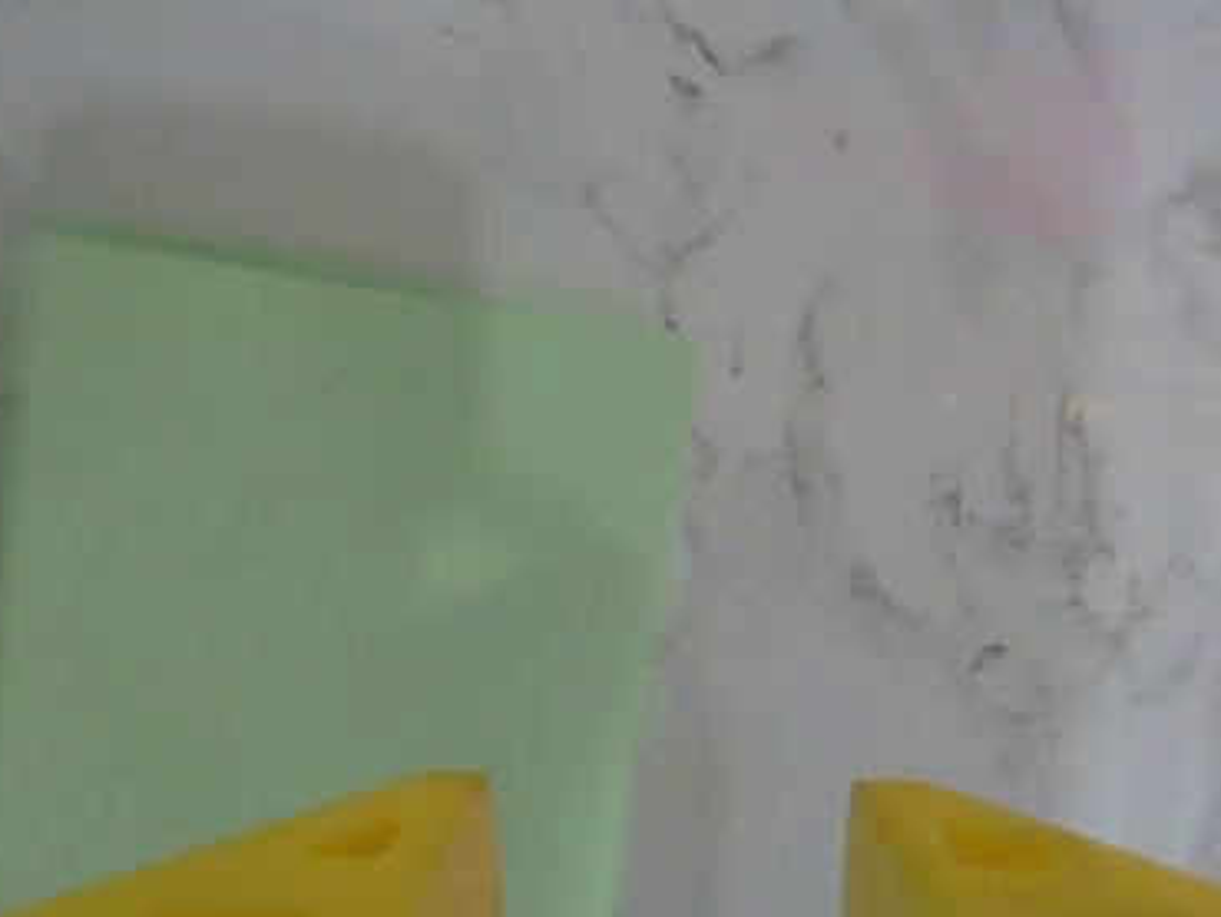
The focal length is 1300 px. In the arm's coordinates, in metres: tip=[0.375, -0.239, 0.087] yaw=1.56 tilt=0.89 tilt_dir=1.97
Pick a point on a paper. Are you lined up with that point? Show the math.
Paper: pixel (319, 547)
Going straight down, the gripper lands at: (174, 614)
Gap right in the image ~ 0.018 m
Gap up in the image ~ 0.003 m
Image right, in the arm's axes = (cos(yaw), sin(yaw)) = (cos(1.56), sin(1.56)) = (0.011, 1.000)
Image up, in the arm's axes = (-sin(yaw), cos(yaw)) = (-1.000, 0.011)
Move = gap right * image right + gap up * image up = 0.018 * (0.011, 1.000) + 0.003 * (-1.000, 0.011) = (-0.003, 0.018) m
New position = tip + move = (0.375, -0.239) + (-0.003, 0.018) = (0.372, -0.221) m
Distance to move = sqrt((-0.003)**2 + 0.018**2) = 0.018 m
Lined up (within 0.02 m)? 0.018 < 0.02, so yes
